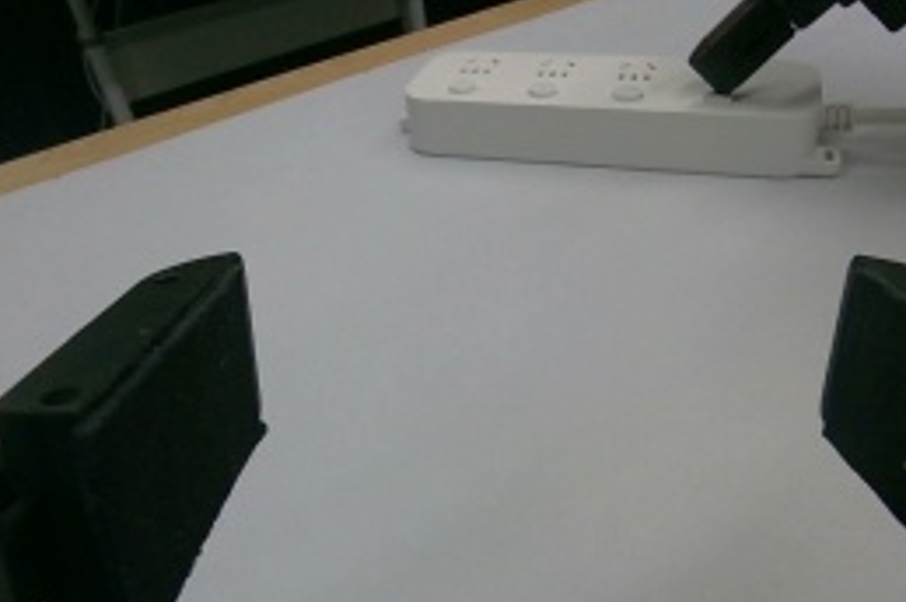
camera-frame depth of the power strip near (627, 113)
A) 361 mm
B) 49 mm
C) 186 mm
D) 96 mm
A
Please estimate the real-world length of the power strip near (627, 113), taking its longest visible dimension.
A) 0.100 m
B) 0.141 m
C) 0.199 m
C
